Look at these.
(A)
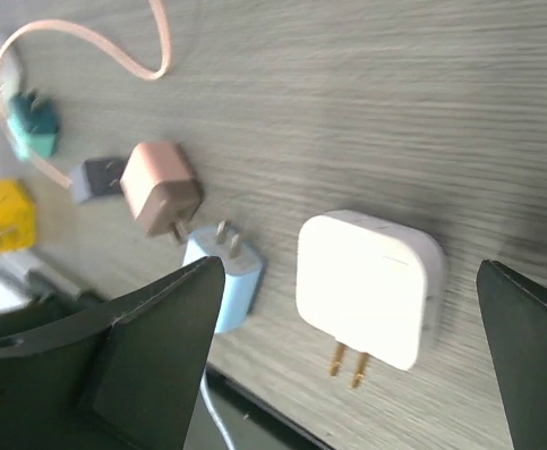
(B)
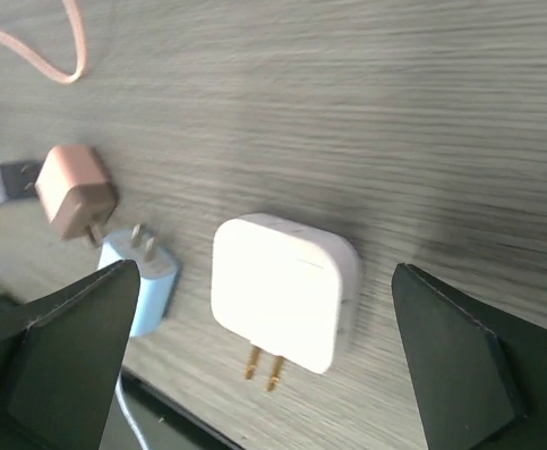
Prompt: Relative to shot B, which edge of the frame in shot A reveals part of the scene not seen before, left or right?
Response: Left.

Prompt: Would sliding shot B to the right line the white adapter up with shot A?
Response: Yes.

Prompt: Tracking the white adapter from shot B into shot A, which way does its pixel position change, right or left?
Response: Right.

